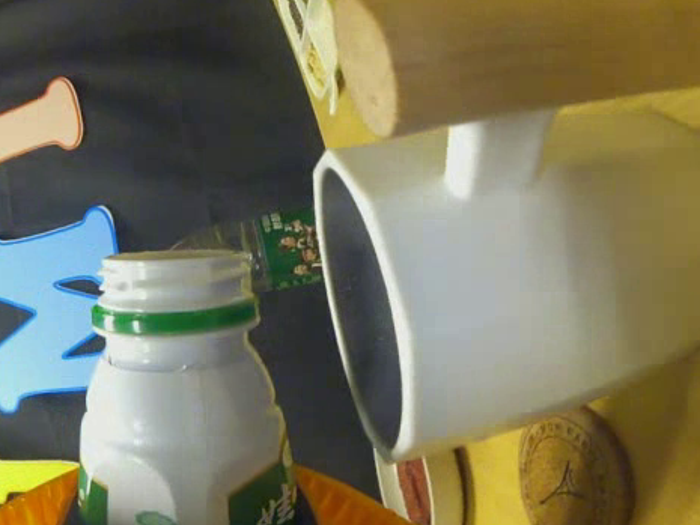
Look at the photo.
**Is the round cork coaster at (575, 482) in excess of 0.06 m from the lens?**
Yes

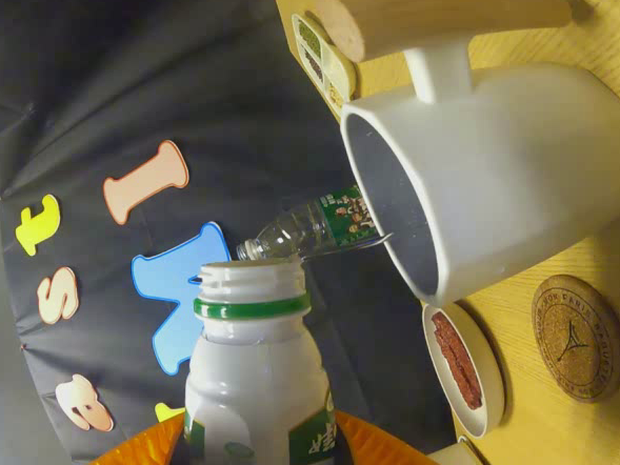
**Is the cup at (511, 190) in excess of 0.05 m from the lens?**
Yes

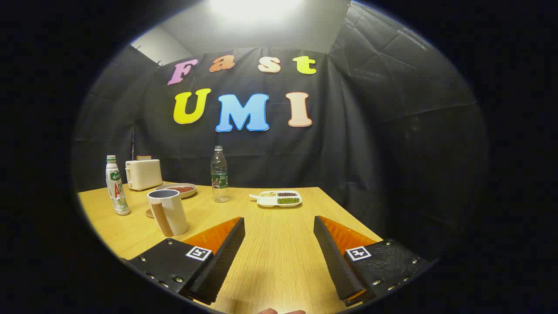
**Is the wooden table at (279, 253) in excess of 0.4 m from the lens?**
No

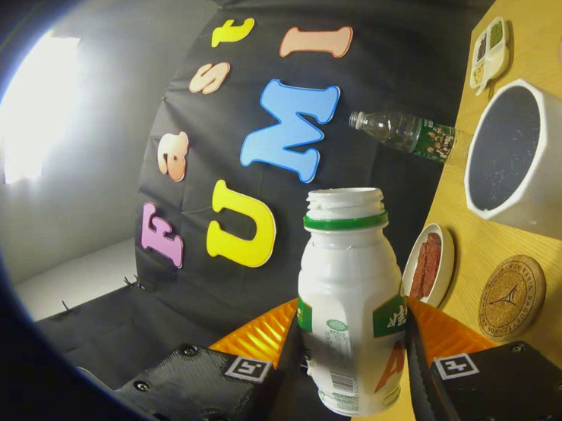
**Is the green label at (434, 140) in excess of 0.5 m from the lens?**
No

